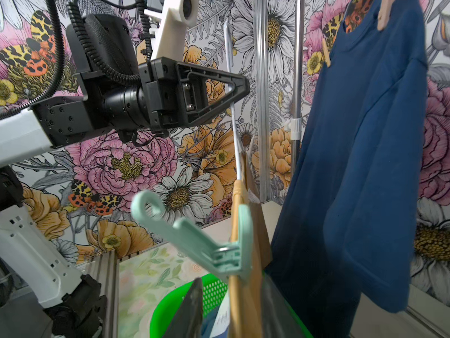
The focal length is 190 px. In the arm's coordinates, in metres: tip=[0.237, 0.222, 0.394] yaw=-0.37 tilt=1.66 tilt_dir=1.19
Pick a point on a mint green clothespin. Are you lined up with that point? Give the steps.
Mint green clothespin: pixel (226, 258)
Going straight down, the gripper lands at: (232, 284)
Error right in the picture ≈ -0.002 m
Error up in the picture ≈ 0.002 m
Picture right, in the arm's axes = (cos(yaw), sin(yaw)) = (cos(-0.37), sin(-0.37)) = (0.932, -0.362)
Picture up, in the arm's axes = (-sin(yaw), cos(yaw)) = (0.362, 0.932)
Move = error right * picture right + error up * picture up = -0.002 * (0.932, -0.362) + 0.002 * (0.362, 0.932) = (-0.001, 0.003) m
Target = tip + move = (0.237, 0.222) + (-0.001, 0.003) = (0.236, 0.225) m
Distance to move = sqrt((-0.001)^2 + 0.003^2) = 0.003 m
Lined up (within 0.02 m)? 0.003 < 0.02, so yes
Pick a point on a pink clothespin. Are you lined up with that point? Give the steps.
Pink clothespin: pixel (383, 17)
Going straight down, the gripper lands at: (232, 284)
Error right in the picture ≈ 0.166 m
Error up in the picture ≈ 0.165 m
Picture right, in the arm's axes = (cos(yaw), sin(yaw)) = (cos(-0.37), sin(-0.37)) = (0.932, -0.362)
Picture up, in the arm's axes = (-sin(yaw), cos(yaw)) = (0.362, 0.932)
Move = error right * picture right + error up * picture up = 0.166 * (0.932, -0.362) + 0.165 * (0.362, 0.932) = (0.214, 0.094) m
Target = tip + move = (0.237, 0.222) + (0.214, 0.094) = (0.451, 0.316) m
Distance to move = sqrt(0.214^2 + 0.094^2) = 0.234 m
Lined up (within 0.02 m)? 0.234 >= 0.02, so no
